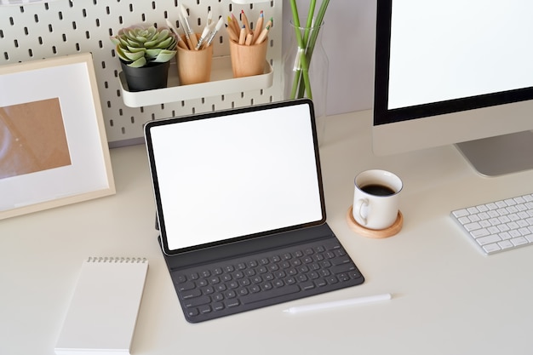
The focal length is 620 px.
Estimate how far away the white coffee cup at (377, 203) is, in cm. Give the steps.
Edges: (377, 169), (377, 230)
True span ≈ 9.9 cm
Span in the image = 230 − 169 = 61 px
Distance = focal length × true span / span in the image = 620 × 9.9 / 61 = 100.6 cm
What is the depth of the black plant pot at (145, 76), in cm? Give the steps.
Edges: (120, 66), (169, 67)
True span ≈ 8.2 cm
Span in the image = √((169 − 120)² + (67 − 66)²) = 49 px
Distance = focal length × true span / span in the image = 620 × 8.2 / 49 = 103.8 cm
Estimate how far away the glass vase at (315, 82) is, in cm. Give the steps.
Edges: (324, 22), (319, 143)
True span ≈ 22.6 cm
Span in the image = √((324 − 319)² + (143 − 22)²) = 121 px
Distance = focal length × true span / span in the image = 620 × 22.6 / 121 = 115.8 cm
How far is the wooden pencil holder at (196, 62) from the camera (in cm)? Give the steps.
Edges: (180, 45), (180, 84)
True span ≈ 6.8 cm
Span in the image = 84 − 45 = 39 px
Distance = focal length × true span / span in the image = 620 × 6.8 / 39 = 108.1 cm
